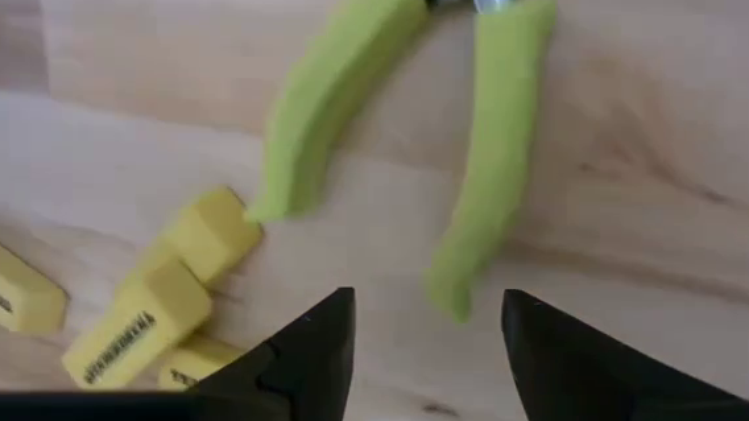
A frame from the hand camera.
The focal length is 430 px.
<question>What's the actual width across the yellow Ticonderoga eraser at x=161, y=304? Tell me briefly.</question>
<answer>To grasp the yellow Ticonderoga eraser at x=161, y=304, the gripper must open about 2.2 centimetres.</answer>
<question>What distance separates the yellow Ticonderoga eraser at x=161, y=304 from the camera? Tell me briefly.</question>
<answer>The yellow Ticonderoga eraser at x=161, y=304 appears at a camera distance of 12.7 centimetres.</answer>
